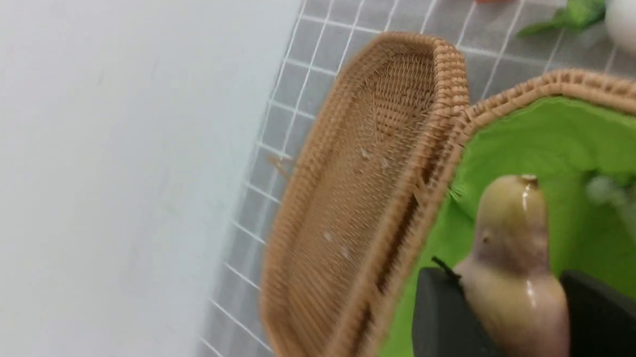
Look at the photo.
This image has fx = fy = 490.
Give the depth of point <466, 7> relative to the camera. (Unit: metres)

Approx. 0.424 metres.

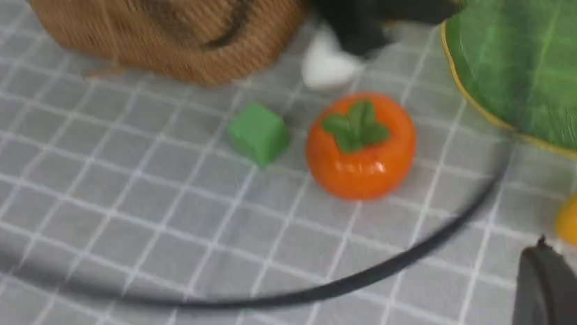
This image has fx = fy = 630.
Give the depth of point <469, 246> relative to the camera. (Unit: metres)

Approx. 0.453 metres.

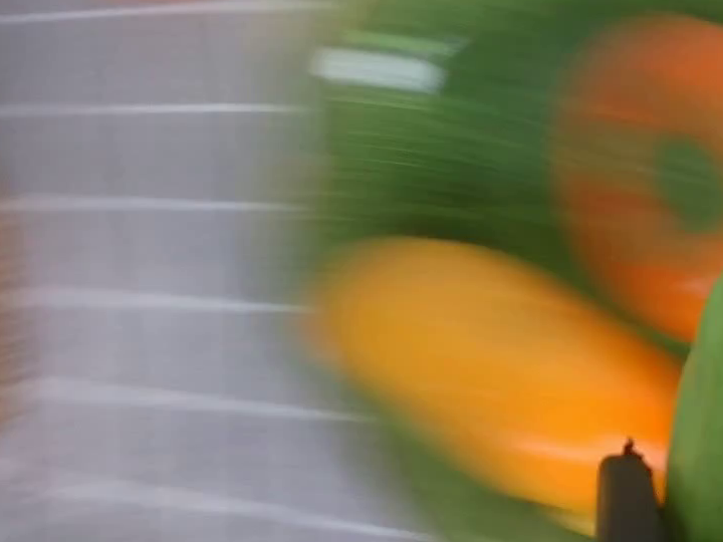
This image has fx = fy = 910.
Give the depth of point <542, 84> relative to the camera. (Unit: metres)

Approx. 0.295 metres.

